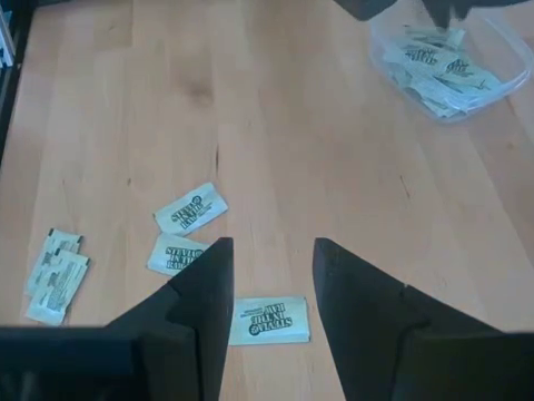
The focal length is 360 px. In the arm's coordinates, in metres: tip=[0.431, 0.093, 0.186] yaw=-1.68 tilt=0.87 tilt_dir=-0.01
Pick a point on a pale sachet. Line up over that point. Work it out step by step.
Pale sachet: at (269, 322)
Where the gripper would land: (276, 345)
Error right in the picture ≈ -0.004 m
Error up in the picture ≈ 0.017 m
Picture right, in the arm's axes = (cos(yaw), sin(yaw)) = (cos(-1.68), sin(-1.68)) = (-0.109, -0.994)
Picture up, in the arm's axes = (-sin(yaw), cos(yaw)) = (0.994, -0.109)
Move = error right · picture right + error up · picture up = -0.004 · (-0.109, -0.994) + 0.017 · (0.994, -0.109) = (0.017, 0.002) m
New position = tip + move = (0.431, 0.093) + (0.017, 0.002) = (0.448, 0.095) m
Distance to move = √(0.017² + 0.002²) = 0.017 m
Lined up before moving (within 0.02 m)? 0.017 < 0.02, so yes
